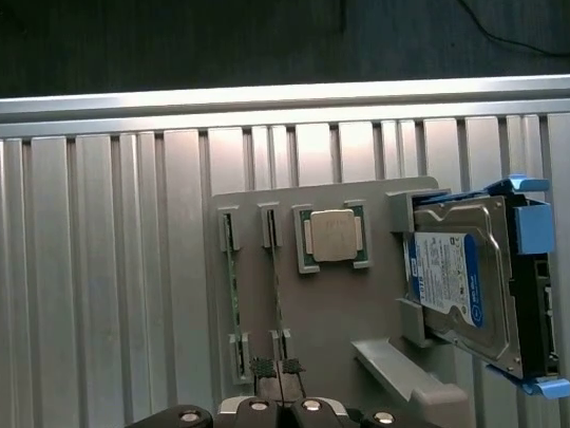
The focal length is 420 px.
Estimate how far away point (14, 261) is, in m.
0.367
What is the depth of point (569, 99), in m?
0.391
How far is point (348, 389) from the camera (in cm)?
36.5
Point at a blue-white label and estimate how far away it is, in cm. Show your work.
Pixel: (442, 259)
Opposite edges: (440, 233), (448, 312)
Apparent size = √((448 - 440)² + (312 - 233)²) = 79 px
Physical size ≈ 5.6 cm
Distance from the camera = focal length × physical size / apparent size = 420 × 5.6 / 79 = 29.8 cm
